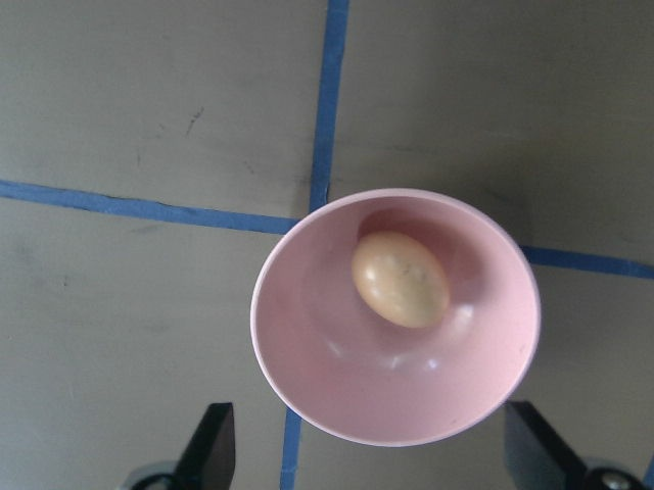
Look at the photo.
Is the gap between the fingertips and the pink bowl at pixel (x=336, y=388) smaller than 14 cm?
Yes

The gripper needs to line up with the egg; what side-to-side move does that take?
2.4 cm to the right

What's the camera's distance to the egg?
About 23.9 cm

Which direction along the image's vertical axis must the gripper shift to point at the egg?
Up

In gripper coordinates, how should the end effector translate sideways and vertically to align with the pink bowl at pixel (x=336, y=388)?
0.9 cm to the left; 3.1 cm down

